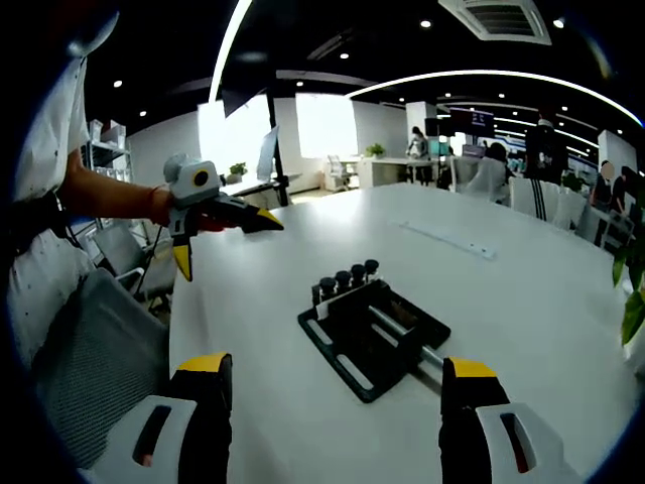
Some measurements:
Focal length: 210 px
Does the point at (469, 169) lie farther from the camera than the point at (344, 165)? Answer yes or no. no
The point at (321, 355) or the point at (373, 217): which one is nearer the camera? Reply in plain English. The point at (321, 355) is in front.
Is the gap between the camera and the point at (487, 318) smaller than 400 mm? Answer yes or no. yes
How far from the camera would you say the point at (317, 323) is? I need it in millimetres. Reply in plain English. I'd estimate 271 mm.
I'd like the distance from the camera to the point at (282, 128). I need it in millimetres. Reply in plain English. The depth is 4157 mm.
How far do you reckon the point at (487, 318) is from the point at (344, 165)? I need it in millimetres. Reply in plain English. About 4823 mm.
